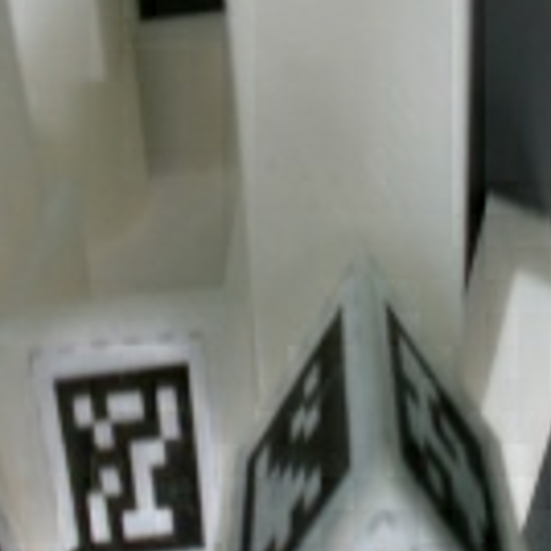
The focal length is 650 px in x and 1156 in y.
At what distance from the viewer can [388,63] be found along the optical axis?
0.086 m

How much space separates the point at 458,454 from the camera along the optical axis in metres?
0.084

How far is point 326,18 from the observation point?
0.085 metres

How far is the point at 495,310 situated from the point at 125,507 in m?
0.112

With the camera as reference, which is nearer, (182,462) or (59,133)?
(182,462)

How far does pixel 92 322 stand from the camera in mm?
101

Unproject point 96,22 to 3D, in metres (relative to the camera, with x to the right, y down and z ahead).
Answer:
(-0.045, -0.036, 0.167)

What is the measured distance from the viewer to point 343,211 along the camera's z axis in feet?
0.299

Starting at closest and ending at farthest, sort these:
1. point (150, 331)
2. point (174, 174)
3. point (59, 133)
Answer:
point (150, 331) < point (59, 133) < point (174, 174)

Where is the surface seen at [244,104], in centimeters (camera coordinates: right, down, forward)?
(-0.4, -1.3, 8.9)

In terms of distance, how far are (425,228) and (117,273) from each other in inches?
4.08

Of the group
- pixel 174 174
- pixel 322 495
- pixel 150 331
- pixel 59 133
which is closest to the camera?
pixel 322 495

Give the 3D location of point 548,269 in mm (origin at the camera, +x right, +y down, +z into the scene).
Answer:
(75, -1, 174)

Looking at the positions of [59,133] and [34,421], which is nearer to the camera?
[34,421]

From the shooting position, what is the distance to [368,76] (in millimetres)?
87

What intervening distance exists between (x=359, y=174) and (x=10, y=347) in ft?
0.181

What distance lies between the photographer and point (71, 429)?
0.345 feet

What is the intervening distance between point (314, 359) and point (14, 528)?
55mm

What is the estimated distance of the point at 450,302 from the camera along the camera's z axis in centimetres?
9.4

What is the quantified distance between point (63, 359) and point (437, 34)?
2.43 inches

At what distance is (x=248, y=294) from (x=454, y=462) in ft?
0.110

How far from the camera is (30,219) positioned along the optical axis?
12.2 centimetres

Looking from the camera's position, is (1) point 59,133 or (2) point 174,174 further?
(2) point 174,174
